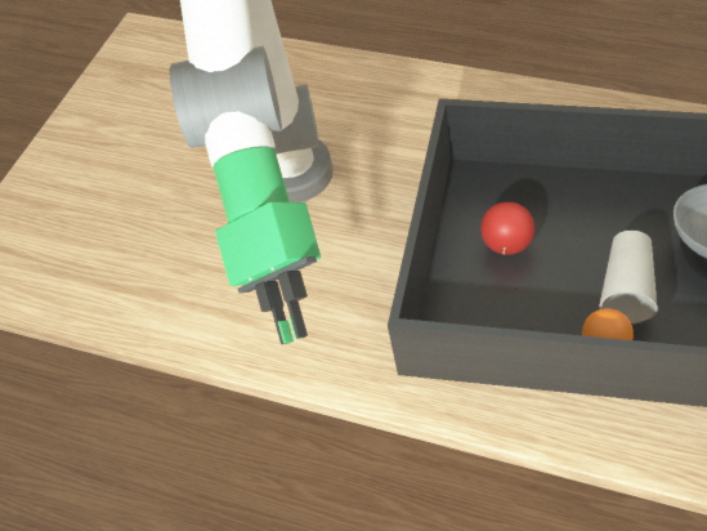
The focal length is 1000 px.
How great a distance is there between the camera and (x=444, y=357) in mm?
1264

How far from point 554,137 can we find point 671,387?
0.43m

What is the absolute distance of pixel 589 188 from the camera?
146.6 cm

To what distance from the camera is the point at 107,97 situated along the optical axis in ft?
5.71

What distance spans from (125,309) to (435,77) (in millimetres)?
630

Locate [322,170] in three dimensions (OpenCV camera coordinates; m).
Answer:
(-0.047, -0.144, 1.520)

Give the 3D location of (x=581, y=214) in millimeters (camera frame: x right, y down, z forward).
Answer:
(333, -74, 1439)

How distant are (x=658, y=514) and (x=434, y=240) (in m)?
0.81

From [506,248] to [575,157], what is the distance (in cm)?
20.9

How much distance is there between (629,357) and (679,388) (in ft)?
0.29

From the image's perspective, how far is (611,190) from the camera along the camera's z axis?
145.9cm

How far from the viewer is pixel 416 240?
131.1cm

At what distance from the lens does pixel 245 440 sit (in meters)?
2.11

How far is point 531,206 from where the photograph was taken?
1461 millimetres

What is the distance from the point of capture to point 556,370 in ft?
4.05

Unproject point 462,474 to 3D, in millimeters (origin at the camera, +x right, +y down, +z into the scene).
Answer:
(219, 420, 1986)

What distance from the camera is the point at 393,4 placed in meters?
2.90
